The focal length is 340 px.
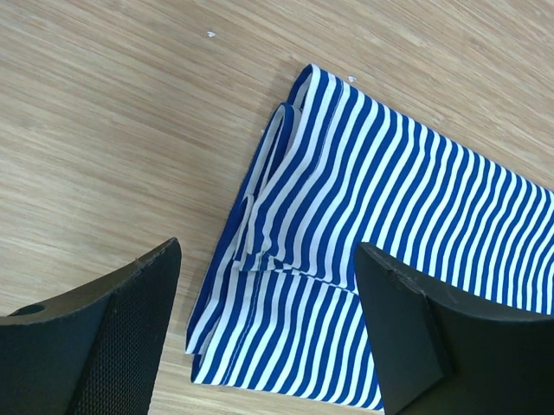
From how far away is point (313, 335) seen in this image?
0.20 m

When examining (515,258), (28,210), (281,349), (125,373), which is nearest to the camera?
(125,373)

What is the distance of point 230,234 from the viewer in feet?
0.60

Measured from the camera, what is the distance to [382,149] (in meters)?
0.20

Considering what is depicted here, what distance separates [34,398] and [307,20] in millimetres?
197

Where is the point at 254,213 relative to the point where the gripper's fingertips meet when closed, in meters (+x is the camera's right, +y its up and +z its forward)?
(-0.009, 0.016, 0.029)

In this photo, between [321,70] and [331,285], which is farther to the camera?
[331,285]

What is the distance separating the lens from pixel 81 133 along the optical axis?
0.546 feet

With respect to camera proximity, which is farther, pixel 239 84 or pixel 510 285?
pixel 510 285

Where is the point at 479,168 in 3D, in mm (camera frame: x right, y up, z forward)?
(130, 27, 218)

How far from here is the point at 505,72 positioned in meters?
0.22

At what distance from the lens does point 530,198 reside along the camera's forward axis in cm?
23.3

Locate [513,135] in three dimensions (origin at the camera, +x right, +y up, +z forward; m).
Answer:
(0.161, 0.051, 0.229)

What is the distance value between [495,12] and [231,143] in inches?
7.45

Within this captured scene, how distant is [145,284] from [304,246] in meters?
0.10

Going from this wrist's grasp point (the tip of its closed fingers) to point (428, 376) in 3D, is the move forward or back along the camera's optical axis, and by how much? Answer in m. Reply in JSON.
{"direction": "back", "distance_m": 0.067}

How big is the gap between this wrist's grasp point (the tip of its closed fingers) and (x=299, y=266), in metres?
0.04

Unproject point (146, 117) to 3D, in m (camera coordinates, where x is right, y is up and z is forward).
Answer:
(-0.067, 0.047, 0.173)

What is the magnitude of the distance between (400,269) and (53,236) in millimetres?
163

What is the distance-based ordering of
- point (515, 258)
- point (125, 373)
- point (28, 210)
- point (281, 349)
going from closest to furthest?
point (125, 373) → point (28, 210) → point (281, 349) → point (515, 258)

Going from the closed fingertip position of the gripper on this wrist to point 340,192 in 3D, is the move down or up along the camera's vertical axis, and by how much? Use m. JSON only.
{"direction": "up", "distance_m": 0.028}

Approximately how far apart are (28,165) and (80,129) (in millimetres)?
30

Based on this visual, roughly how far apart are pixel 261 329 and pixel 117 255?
8.7 cm

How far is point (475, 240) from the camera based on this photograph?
8.93 inches

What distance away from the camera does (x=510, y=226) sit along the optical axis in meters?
0.23

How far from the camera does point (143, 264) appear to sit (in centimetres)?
11.4
